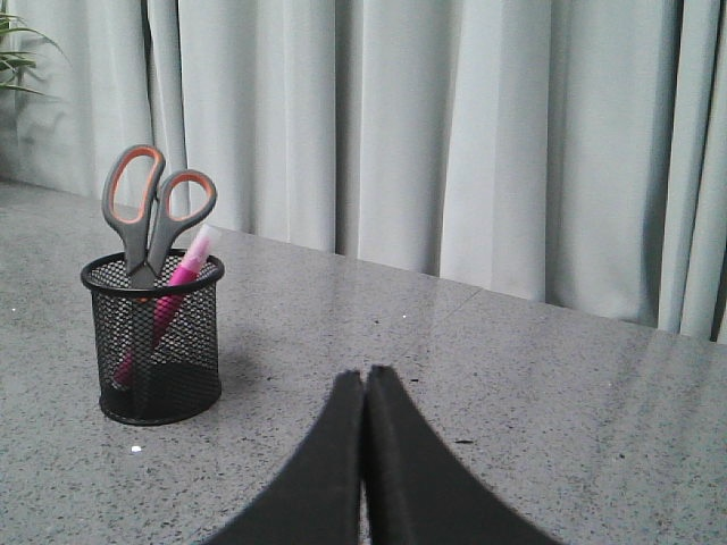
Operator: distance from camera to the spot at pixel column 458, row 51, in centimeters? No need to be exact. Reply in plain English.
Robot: Relative to the camera, the spot at pixel column 458, row 51 sits at a depth of 63 cm.
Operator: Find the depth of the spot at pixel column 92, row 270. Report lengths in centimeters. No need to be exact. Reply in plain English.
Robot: The z-distance from the camera to the spot at pixel column 92, row 270 is 38 cm.
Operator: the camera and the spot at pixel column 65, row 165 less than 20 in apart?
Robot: no
